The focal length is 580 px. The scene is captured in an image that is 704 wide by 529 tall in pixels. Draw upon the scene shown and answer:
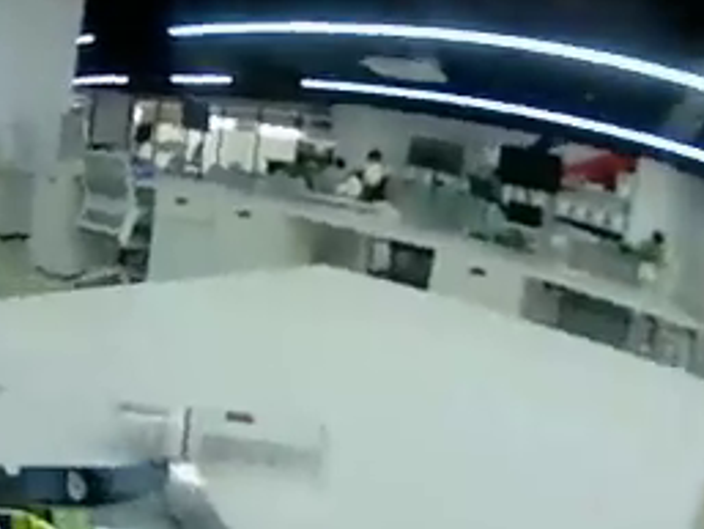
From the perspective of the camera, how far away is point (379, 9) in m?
4.405

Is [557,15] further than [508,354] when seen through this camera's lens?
Yes

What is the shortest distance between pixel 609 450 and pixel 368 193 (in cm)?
462.5

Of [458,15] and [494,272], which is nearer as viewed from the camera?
[494,272]

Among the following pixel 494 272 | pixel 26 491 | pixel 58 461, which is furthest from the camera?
pixel 494 272

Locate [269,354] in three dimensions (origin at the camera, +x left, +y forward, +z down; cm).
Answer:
(7.6, 52.8, 8.4)

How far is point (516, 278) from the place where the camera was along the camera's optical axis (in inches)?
89.47

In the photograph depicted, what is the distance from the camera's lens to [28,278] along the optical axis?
10.347 feet

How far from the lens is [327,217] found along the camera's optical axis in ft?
9.016

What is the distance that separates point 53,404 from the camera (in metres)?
0.325

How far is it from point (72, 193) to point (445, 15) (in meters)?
3.126

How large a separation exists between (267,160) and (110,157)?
1843 mm

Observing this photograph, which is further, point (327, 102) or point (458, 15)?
point (327, 102)

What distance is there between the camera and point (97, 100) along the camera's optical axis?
4.675m

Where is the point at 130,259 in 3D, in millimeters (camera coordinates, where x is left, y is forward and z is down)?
(1332, 3295, -43)

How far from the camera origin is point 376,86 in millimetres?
5005

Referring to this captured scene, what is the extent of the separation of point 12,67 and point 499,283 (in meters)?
3.743

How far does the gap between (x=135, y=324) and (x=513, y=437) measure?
1.212 feet

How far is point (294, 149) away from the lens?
4.869 m

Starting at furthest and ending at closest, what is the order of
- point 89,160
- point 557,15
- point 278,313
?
point 557,15
point 89,160
point 278,313

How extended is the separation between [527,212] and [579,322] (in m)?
2.101

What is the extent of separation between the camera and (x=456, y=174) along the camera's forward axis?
5005mm

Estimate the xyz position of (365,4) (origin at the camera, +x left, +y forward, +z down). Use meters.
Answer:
(-0.239, 4.366, -2.080)
